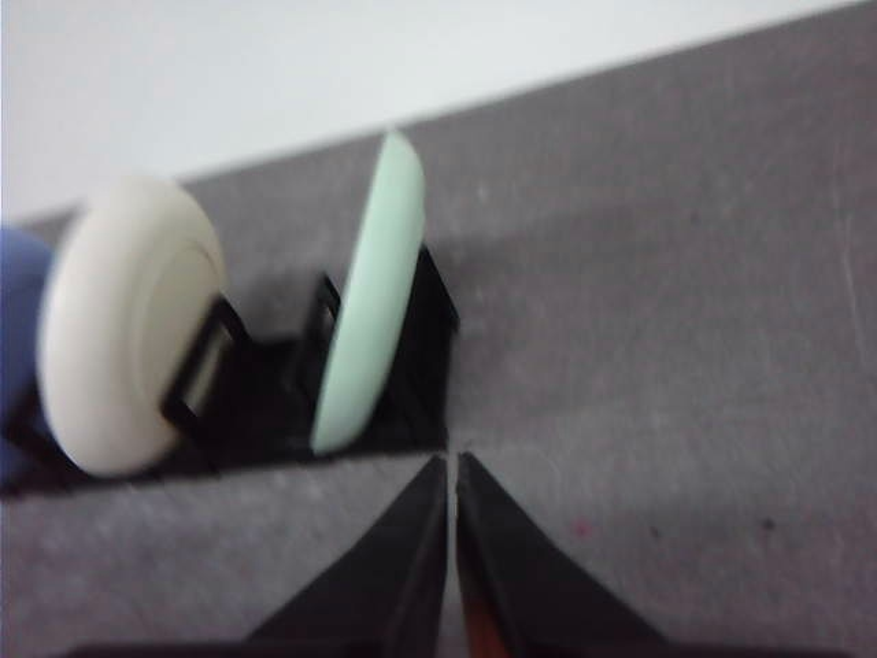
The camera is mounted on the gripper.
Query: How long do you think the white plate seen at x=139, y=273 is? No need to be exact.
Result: 7 inches
